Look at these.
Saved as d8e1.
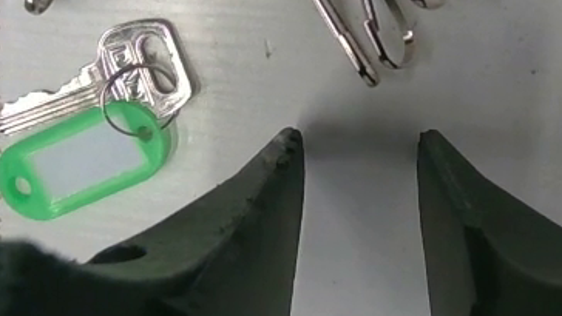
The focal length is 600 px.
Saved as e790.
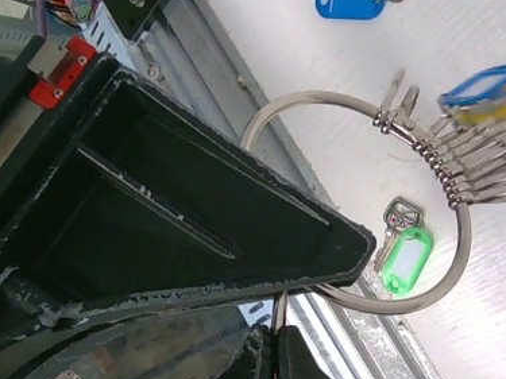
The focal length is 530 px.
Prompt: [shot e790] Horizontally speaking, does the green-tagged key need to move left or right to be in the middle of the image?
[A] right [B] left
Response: B

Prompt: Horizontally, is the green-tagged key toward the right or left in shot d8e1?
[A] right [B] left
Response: B

